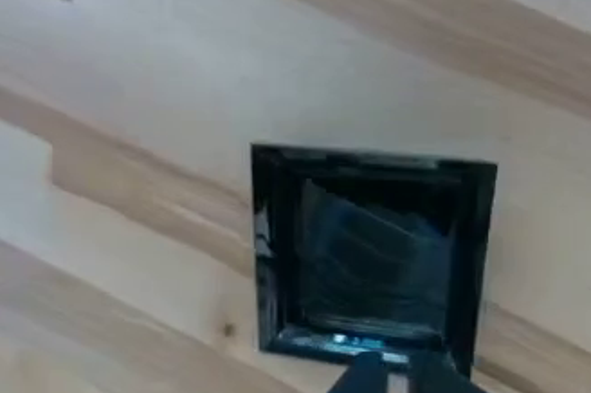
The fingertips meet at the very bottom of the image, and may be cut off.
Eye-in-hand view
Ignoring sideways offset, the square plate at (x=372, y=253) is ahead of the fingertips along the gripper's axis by 6.3 cm.
